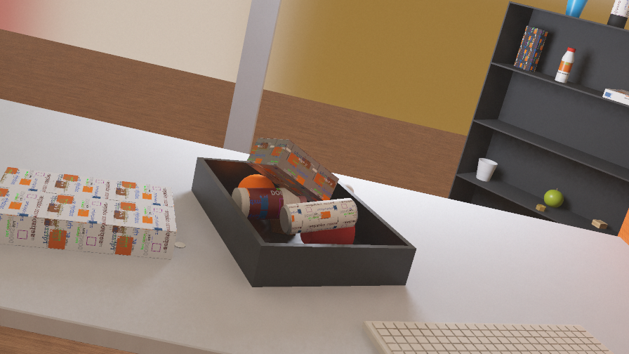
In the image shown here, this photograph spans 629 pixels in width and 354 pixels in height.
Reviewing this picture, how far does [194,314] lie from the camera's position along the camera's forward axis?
0.966 metres

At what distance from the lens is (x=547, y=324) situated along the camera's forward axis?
116.4 centimetres

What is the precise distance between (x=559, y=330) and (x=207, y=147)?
956 millimetres

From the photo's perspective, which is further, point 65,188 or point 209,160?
point 209,160

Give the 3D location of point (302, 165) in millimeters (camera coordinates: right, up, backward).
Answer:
(-23, 22, -1265)

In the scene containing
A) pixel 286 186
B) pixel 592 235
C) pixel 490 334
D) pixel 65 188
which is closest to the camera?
pixel 490 334

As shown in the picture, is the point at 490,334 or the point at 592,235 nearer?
the point at 490,334

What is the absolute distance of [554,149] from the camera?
253.1 cm

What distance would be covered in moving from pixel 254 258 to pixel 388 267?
25.3 cm

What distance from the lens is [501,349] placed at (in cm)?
103.9

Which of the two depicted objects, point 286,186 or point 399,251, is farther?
point 286,186

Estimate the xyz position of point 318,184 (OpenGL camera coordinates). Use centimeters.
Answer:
(0.7, -1.4, -129.5)

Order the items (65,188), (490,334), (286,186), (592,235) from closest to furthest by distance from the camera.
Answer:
(490,334), (65,188), (286,186), (592,235)

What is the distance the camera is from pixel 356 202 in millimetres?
1369

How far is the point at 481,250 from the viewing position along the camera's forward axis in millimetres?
1469

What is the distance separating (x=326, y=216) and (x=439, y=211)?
0.558m

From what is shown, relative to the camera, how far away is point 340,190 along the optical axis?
143.2 centimetres

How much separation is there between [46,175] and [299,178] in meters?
0.453

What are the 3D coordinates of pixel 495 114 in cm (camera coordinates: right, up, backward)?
(77.6, 26.6, -285.6)

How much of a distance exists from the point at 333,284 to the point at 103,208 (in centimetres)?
40.7

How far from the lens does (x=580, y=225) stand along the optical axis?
2526mm

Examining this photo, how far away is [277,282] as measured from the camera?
109.6 cm

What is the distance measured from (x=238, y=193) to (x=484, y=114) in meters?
1.799
